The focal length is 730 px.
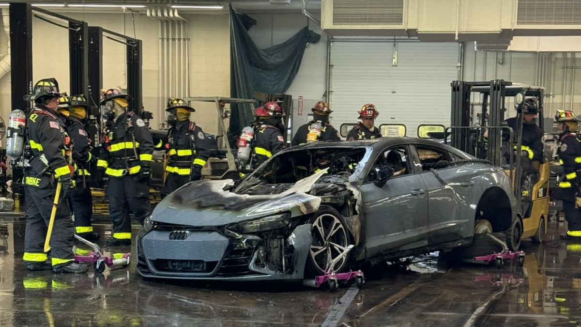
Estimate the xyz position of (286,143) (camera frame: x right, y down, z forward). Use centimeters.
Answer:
(-6, -29, 1055)

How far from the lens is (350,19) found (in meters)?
12.2

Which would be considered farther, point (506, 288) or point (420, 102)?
point (420, 102)

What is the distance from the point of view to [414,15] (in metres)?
12.2

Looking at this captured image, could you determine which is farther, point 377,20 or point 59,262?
point 377,20

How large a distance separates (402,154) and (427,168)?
1.29 feet

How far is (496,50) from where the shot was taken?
16.0 meters

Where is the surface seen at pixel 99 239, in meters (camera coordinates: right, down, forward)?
(-2.69, 1.07, 10.33)

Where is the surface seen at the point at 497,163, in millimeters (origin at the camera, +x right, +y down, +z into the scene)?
(2834, 7, 10000)

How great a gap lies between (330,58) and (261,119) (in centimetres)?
1008

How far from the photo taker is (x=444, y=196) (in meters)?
7.86

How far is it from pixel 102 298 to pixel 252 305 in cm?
140

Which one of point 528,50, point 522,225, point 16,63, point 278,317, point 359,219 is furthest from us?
point 528,50

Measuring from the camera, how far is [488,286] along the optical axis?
7273 mm

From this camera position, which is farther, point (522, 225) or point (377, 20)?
point (377, 20)

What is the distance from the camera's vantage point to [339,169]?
7.70 meters

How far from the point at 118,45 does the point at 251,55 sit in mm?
3910

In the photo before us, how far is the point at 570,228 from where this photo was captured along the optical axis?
35.3ft

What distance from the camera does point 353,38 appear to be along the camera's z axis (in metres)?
19.8

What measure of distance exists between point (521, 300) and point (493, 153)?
12.0 ft

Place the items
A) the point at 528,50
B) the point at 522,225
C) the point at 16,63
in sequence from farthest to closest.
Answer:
the point at 528,50 → the point at 16,63 → the point at 522,225

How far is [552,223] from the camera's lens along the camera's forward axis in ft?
41.9

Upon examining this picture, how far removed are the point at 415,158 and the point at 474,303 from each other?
1.91 m
